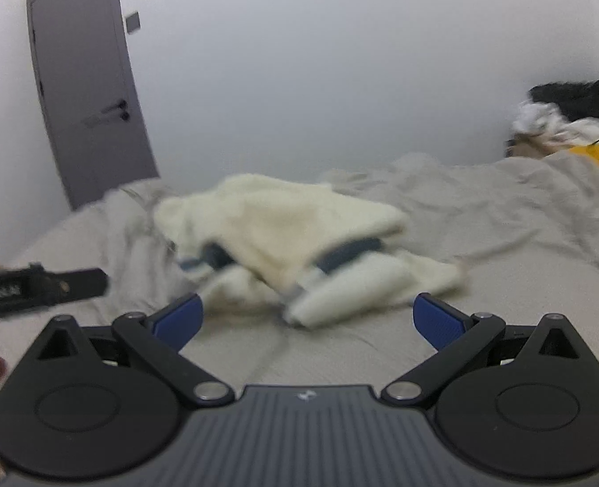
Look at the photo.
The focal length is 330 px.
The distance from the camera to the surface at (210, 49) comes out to 46.6 inches.
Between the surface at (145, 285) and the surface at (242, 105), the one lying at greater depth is the surface at (242, 105).
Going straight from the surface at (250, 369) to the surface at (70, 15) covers 82.3 inches.
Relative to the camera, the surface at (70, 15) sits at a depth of 46.9 inches.
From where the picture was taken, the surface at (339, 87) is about 45.1 inches away.
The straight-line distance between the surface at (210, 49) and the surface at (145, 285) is 44.2 inches.
